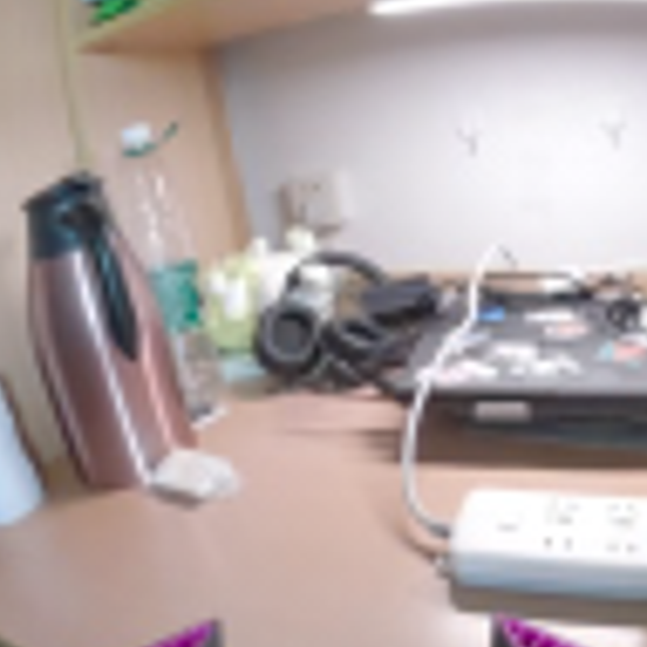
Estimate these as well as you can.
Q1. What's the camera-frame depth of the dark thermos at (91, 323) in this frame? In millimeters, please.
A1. 479 mm

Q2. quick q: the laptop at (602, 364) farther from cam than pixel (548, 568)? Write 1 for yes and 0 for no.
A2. 1

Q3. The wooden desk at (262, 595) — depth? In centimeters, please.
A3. 35.8 cm

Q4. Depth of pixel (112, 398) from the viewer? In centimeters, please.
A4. 49.6 cm

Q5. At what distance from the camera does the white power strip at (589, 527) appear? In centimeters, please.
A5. 32.5 cm

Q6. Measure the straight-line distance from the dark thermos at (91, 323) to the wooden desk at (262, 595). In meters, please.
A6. 0.266 m

